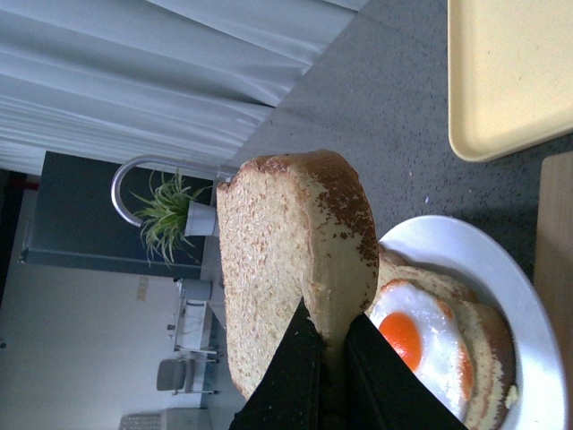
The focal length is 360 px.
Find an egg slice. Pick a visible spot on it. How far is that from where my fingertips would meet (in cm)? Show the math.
Where the fingertips would meet: pixel (314, 299), depth ≈ 10.0 cm
Egg slice: pixel (416, 322), depth ≈ 23.2 cm
Ahead = object depth − fingertip depth = 23.2 − 10.0 = 13.2 cm
Right of the fingertips ≈ 7.7 cm
Down from the fingertips ≈ 4.5 cm
Distance = √(ahead² + right² + down²) = √(13.2² + 7.7² + 4.5²) = 15.9 cm
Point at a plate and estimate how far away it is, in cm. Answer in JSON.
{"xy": [446, 245], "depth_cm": 23.5}
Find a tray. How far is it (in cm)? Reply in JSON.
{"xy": [510, 48], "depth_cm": 23.4}
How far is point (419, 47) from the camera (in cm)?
33.7
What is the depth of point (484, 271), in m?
0.206
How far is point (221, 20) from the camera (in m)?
0.558
